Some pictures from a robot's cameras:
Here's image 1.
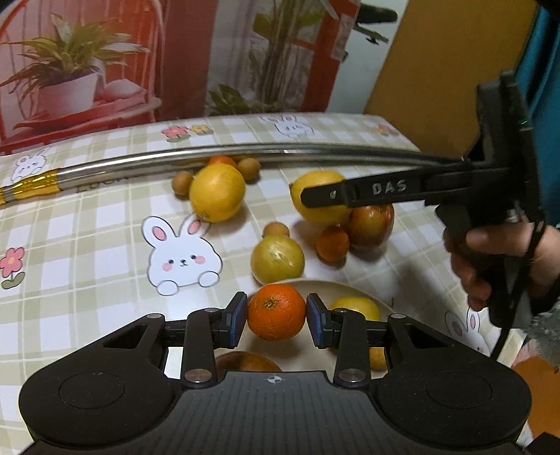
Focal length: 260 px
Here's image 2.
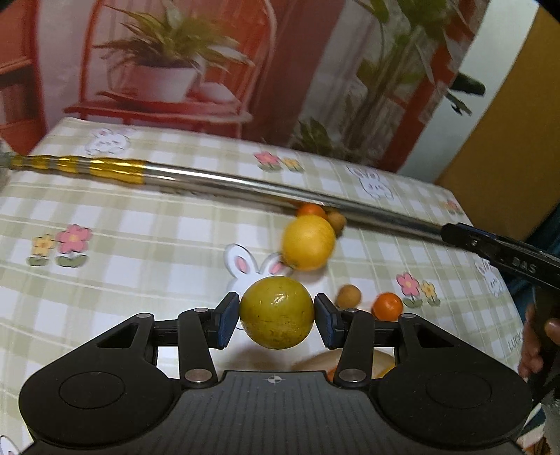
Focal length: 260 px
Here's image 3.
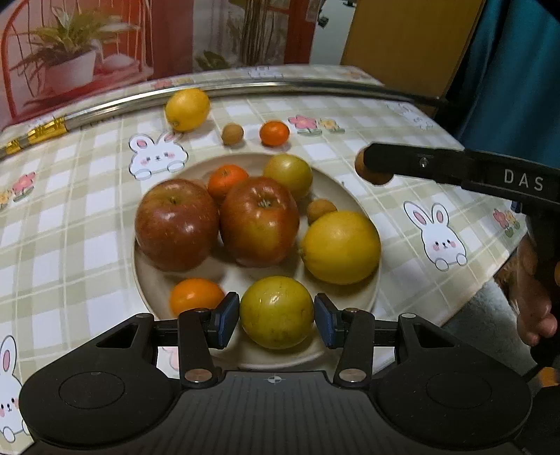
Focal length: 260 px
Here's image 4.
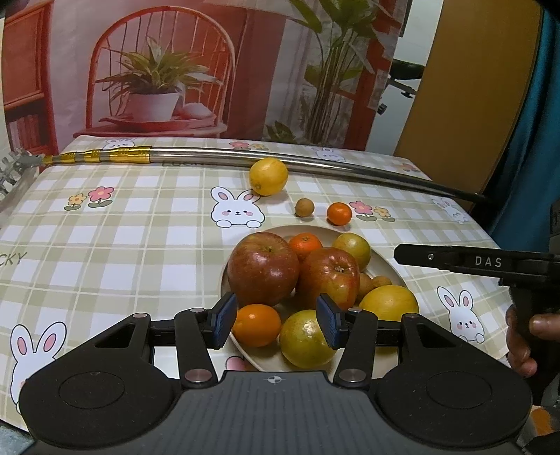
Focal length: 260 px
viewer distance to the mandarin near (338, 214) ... 35.4cm.
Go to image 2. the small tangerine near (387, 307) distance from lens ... 25.7cm.
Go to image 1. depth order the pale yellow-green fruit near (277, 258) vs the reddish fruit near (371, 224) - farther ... The reddish fruit.
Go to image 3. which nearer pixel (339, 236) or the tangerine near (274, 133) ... Pixel (339, 236).
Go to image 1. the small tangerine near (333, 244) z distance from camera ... 25.2cm.
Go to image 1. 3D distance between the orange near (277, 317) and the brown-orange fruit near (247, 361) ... 3.5cm.
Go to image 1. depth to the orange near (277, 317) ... 12.7cm.
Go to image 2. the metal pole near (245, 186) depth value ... 31.2cm.
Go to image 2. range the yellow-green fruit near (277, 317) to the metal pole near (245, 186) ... 21.3cm.
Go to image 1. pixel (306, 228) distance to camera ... 29.2cm.
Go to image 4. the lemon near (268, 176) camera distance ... 35.8cm.
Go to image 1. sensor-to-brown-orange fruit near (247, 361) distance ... 13.4cm.
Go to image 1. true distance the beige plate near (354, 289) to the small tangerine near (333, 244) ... 5.4cm.
